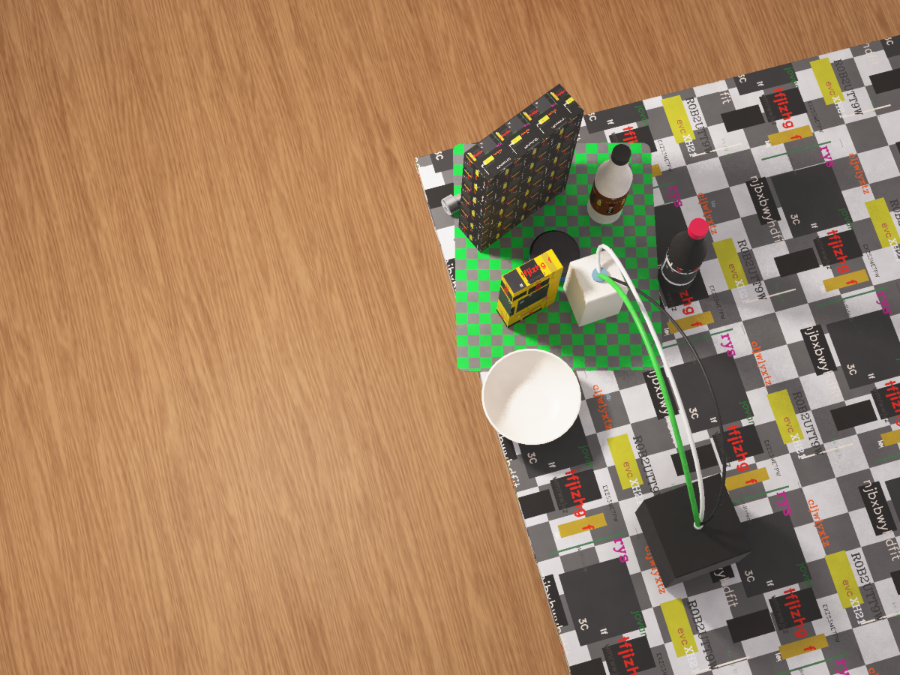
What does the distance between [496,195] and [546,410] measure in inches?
14.80

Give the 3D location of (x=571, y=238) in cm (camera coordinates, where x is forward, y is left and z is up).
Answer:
(260.0, -20.4, 16.6)

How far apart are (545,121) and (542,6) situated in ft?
4.942

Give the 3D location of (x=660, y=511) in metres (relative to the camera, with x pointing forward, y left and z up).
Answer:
(2.391, -0.326, -0.269)

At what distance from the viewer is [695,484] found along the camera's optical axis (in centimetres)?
240.4

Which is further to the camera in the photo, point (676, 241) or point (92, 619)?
point (92, 619)

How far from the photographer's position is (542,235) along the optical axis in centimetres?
260.1

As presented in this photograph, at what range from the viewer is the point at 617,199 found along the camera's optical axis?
8.341 feet

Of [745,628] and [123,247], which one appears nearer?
[745,628]

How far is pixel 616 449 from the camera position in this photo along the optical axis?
8.302ft

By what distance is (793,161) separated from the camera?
269.1 centimetres

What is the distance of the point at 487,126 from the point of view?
145.19 inches

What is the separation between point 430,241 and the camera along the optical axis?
3.597m

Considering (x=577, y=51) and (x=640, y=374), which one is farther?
(x=577, y=51)

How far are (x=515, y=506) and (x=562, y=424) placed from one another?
36.63 inches

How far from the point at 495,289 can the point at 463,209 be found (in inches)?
6.04

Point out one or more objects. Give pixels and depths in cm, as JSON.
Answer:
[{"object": "bottle", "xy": [684, 257], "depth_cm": 246.9}]

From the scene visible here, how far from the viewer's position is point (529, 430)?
99.55 inches
